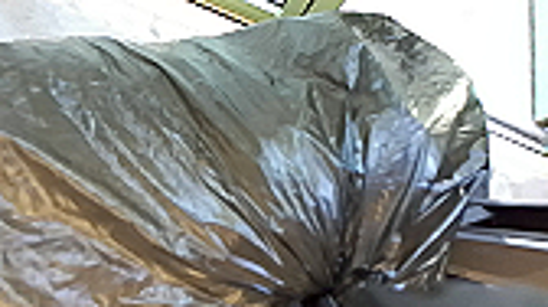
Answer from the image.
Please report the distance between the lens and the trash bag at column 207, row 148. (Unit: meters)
0.131

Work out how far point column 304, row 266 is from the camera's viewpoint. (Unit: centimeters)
11.8

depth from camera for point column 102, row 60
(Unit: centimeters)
15.5

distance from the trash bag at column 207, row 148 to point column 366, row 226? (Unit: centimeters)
7.6

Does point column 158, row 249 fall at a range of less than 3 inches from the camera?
No

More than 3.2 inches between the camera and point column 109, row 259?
Yes

